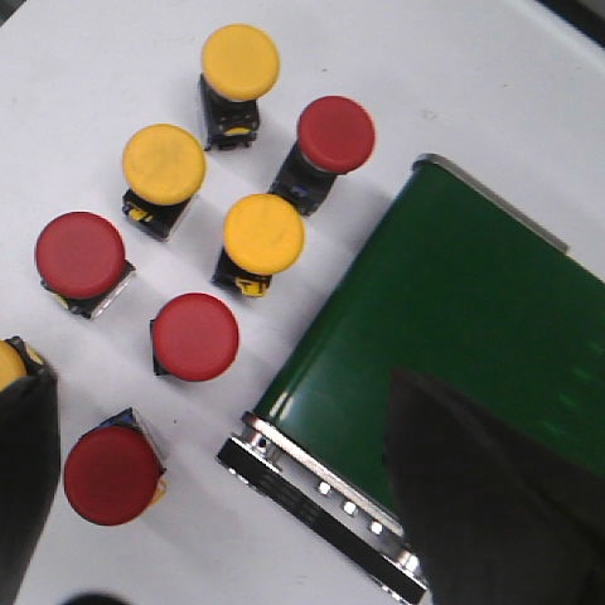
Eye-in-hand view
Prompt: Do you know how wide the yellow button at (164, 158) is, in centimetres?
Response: Best guess: 3.7cm.

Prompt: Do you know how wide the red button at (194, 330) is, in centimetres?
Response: Best guess: 3.7cm.

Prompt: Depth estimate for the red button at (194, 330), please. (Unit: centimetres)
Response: Approximately 26.7cm.

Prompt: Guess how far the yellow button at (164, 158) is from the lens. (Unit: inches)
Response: Depth: 11.1in.

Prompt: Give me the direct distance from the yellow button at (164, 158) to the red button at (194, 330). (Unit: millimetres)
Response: Approximately 80mm.

